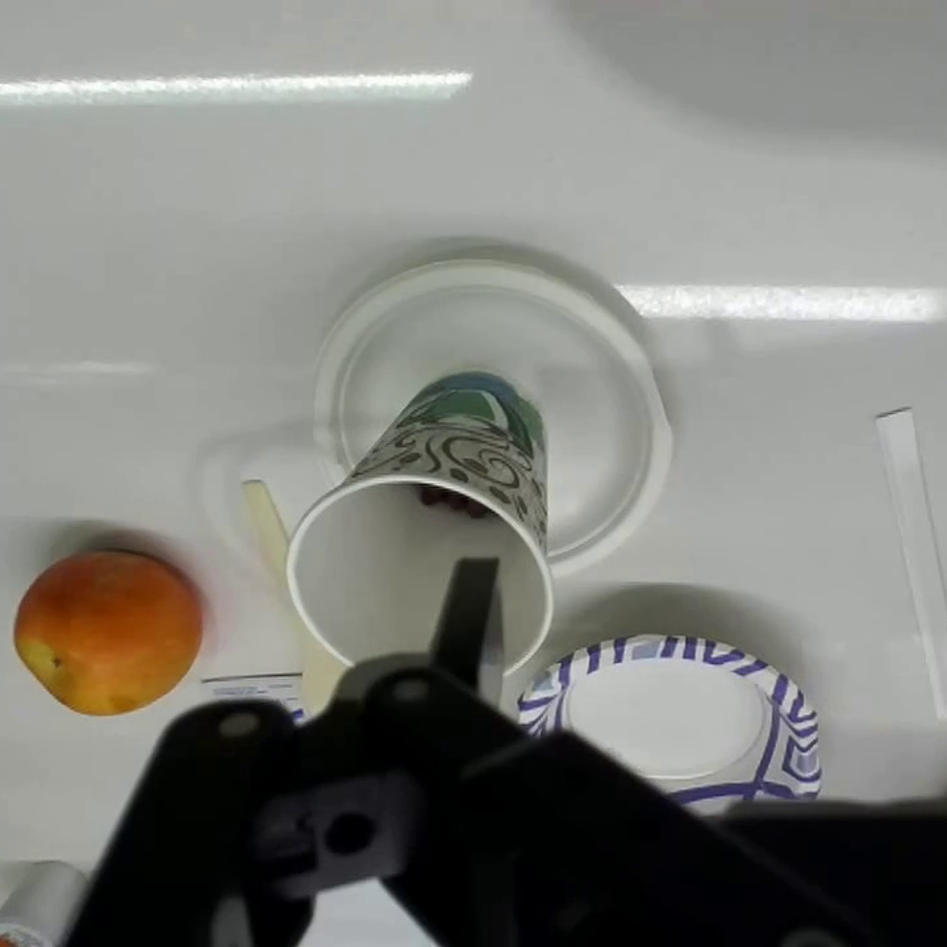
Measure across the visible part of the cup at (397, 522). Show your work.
True size: about 7.9 cm
Edges: (300, 522), (546, 522)
Size in pixels = 546 - 300 = 246 px
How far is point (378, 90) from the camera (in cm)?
34.7
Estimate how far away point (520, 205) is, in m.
0.36
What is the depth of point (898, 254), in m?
0.36
